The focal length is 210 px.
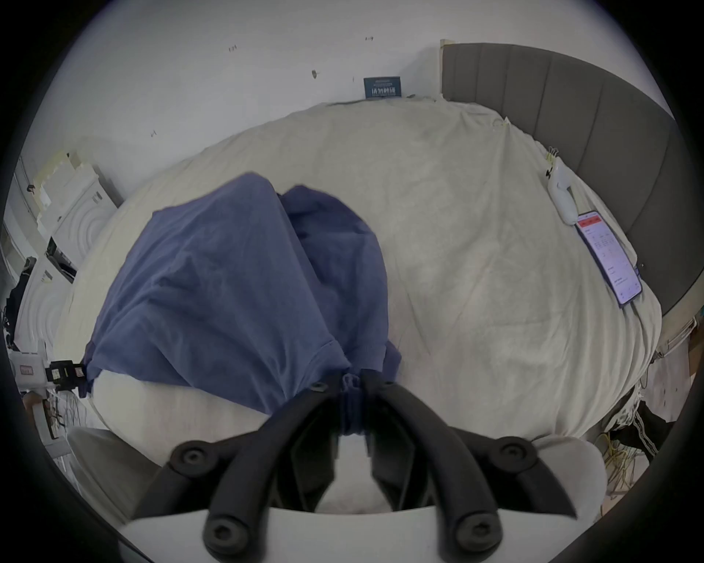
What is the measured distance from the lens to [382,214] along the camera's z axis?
23.9 centimetres

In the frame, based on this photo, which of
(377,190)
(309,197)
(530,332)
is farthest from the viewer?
(377,190)

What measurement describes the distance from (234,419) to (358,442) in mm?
110

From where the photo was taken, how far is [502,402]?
118 millimetres

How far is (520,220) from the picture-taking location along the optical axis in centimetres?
20.7

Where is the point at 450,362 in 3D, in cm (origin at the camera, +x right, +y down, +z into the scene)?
(7.7, 6.3, 14.5)

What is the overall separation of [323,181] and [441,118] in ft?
1.340

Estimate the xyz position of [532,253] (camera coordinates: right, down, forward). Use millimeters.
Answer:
(208, -33, 181)

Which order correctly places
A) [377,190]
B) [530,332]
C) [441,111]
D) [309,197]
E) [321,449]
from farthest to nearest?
1. [441,111]
2. [377,190]
3. [309,197]
4. [530,332]
5. [321,449]

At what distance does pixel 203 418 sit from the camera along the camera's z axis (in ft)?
0.448

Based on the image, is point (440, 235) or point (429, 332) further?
point (440, 235)

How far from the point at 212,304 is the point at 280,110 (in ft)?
3.496

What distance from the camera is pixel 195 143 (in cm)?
77.3

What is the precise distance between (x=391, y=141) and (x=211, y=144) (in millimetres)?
1080

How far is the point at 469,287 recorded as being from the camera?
174mm

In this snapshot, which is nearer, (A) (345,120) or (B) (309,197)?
(B) (309,197)

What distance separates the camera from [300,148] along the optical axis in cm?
38.5

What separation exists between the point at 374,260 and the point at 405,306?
49 mm

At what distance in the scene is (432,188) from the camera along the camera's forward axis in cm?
25.3

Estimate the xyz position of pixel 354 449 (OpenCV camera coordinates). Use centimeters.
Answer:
(0.1, 12.3, 12.2)

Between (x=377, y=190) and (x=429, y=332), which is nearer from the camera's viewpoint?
(x=429, y=332)

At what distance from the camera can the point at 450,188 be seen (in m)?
0.249

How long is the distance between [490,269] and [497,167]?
0.227 metres
